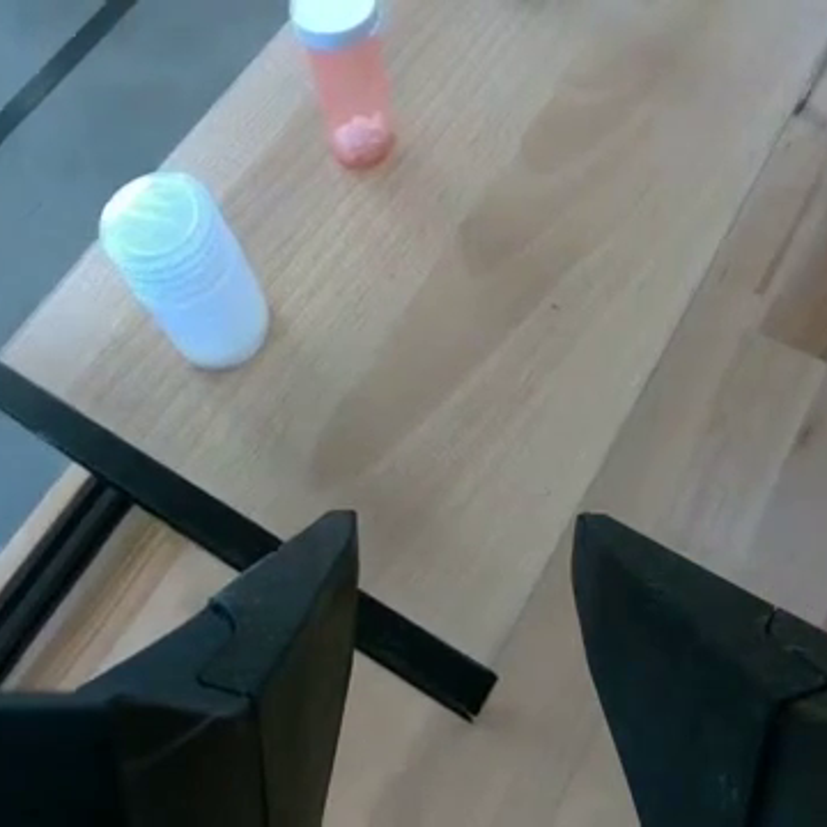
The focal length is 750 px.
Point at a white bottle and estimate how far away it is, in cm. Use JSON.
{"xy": [168, 242], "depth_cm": 19.9}
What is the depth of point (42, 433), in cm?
24.0
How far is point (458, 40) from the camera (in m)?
0.29
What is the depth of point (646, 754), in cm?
8.3
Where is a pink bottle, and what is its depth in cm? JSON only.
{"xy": [364, 127], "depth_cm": 26.2}
